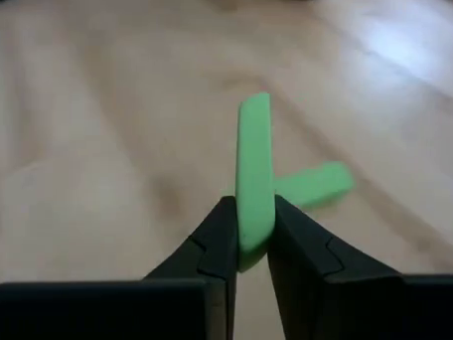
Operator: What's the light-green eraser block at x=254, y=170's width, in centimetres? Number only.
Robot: 1.1
